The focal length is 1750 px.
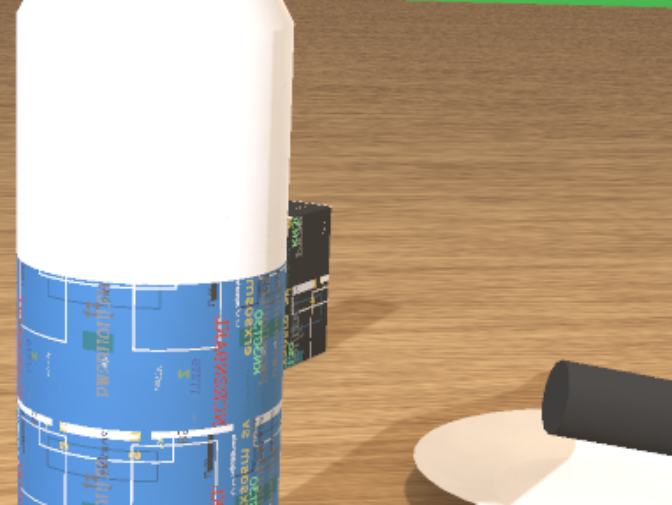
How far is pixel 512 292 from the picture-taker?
1228mm

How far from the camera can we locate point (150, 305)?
538 mm

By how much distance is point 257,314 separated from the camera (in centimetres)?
55.8

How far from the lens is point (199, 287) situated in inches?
21.31

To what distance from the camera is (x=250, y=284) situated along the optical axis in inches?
21.76

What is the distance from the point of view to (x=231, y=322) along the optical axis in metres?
0.55

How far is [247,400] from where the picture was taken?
0.56m

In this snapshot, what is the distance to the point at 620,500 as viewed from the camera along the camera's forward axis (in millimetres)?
806
